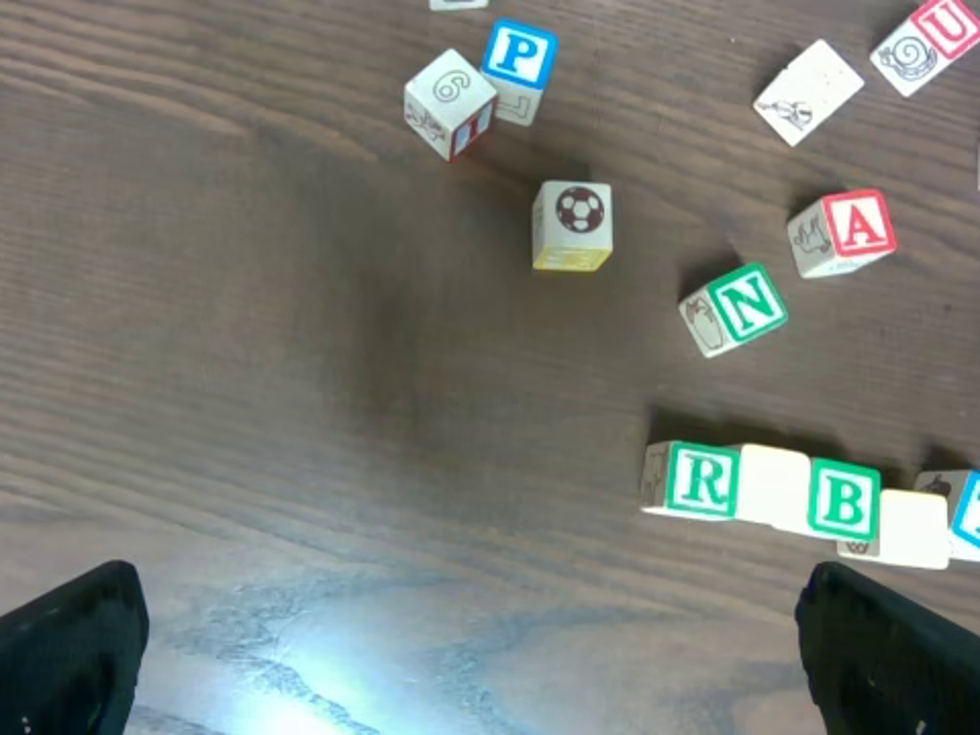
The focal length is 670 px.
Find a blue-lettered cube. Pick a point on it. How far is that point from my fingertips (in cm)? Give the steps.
Where the fingertips would meet: pixel (459, 603), depth ~ 9.5 cm
Blue-lettered cube: pixel (523, 43), depth ~ 29.6 cm
Forward = object depth - fingertip depth = 29.6 - 9.5 = 20.1 cm
Right of the fingertips ~ 2.7 cm
Down from the fingertips ~ -17.9 cm
Straight-line distance = sqrt(forward**2 + right**2 + down**2) = sqrt(20.1**2 + 2.7**2 + (-17.9)**2) = 27.1 cm
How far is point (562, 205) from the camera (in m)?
0.28
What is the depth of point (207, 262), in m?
0.30
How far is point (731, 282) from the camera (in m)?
0.28
